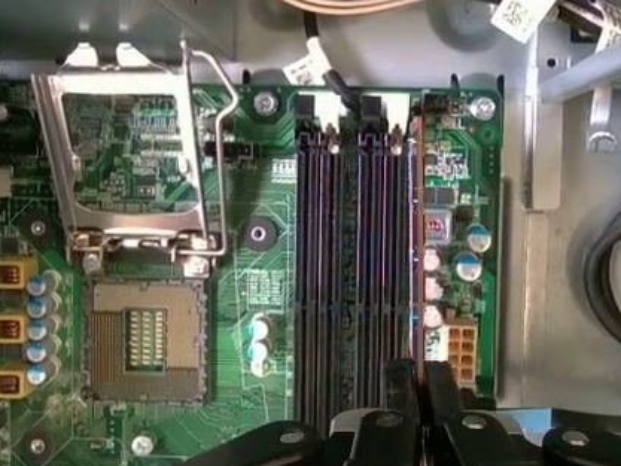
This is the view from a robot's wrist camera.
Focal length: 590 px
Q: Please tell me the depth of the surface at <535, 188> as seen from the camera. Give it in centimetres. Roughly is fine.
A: 19
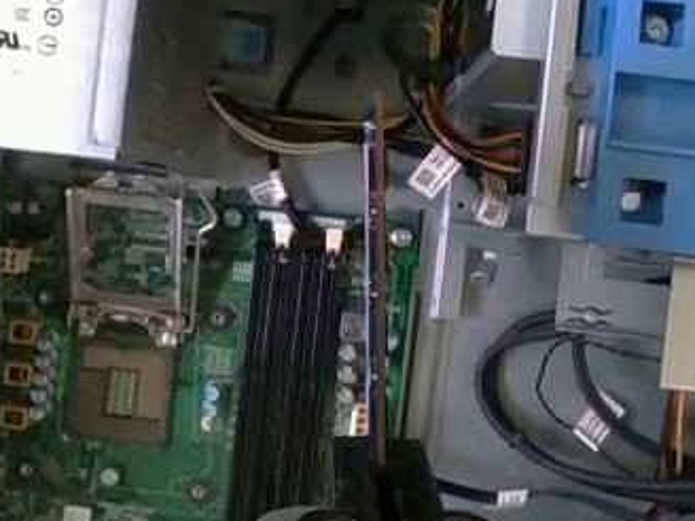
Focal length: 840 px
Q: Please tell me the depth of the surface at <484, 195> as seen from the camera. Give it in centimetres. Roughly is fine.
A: 32
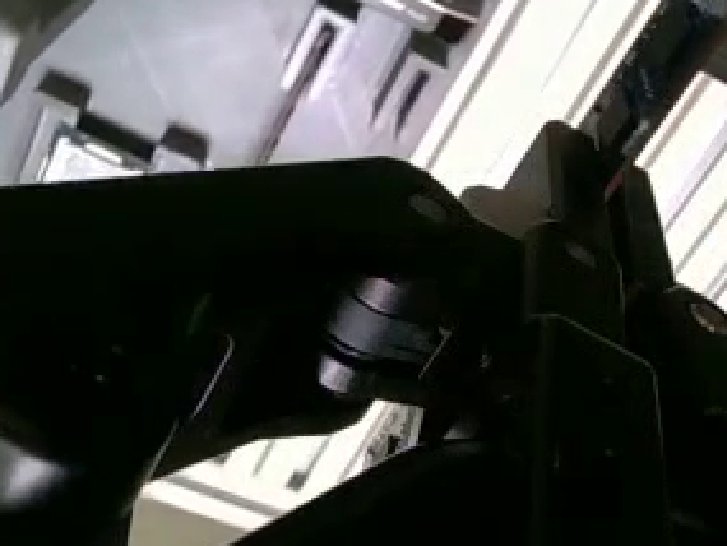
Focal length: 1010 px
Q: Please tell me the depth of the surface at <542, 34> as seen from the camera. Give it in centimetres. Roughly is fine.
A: 37
